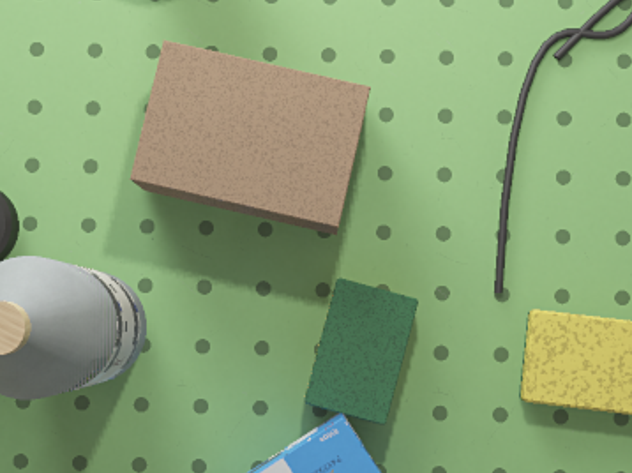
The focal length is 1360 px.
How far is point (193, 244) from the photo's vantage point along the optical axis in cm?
106.6

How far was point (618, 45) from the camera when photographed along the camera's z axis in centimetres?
107.6

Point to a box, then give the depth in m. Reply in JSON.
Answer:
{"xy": [249, 136], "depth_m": 0.985}

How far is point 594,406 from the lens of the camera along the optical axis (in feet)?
3.388

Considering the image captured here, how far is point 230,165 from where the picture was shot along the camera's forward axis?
3.228 ft

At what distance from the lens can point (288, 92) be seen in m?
0.987

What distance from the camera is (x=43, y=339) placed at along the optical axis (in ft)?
2.572

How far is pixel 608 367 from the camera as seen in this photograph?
1.035 m

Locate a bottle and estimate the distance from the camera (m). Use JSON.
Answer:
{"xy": [48, 327], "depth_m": 0.787}

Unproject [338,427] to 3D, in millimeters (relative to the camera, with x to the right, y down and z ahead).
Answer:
(16, 139, 987)

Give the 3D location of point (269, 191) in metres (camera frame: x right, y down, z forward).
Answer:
(-0.034, -0.033, 0.982)

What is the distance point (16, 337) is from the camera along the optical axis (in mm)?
751
